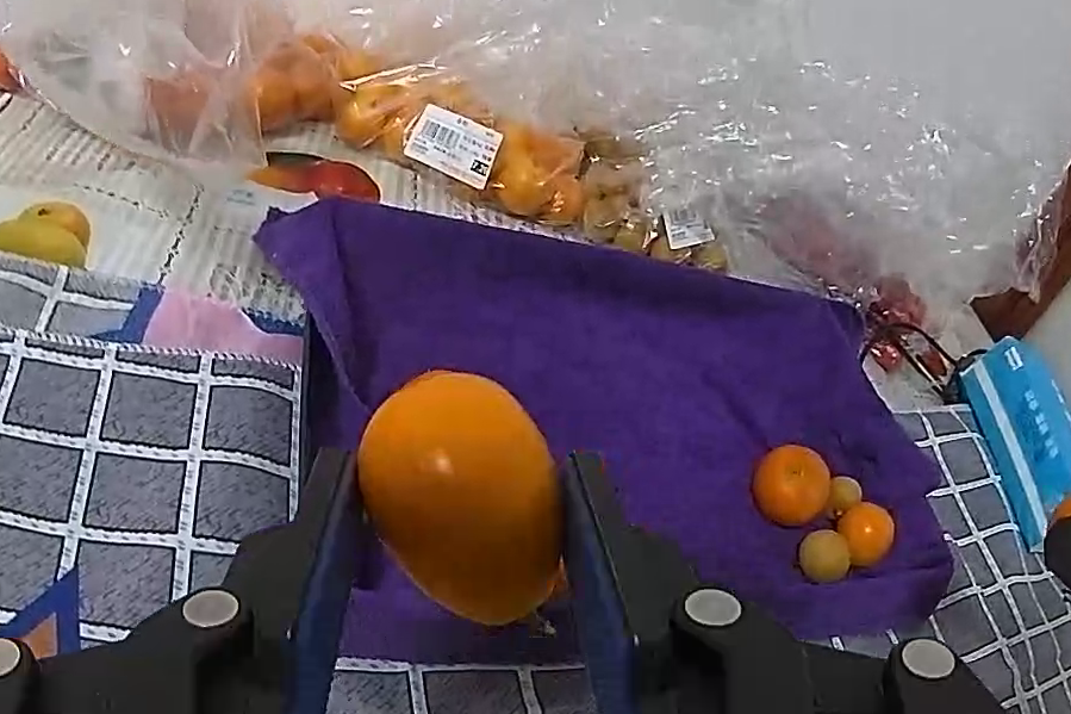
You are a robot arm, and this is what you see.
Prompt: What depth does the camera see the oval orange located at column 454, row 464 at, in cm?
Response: 10.6 centimetres

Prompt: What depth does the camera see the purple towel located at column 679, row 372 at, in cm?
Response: 39.4 centimetres

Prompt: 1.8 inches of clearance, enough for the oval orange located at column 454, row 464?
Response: yes

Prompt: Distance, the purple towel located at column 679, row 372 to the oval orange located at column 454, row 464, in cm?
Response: 31.5 centimetres

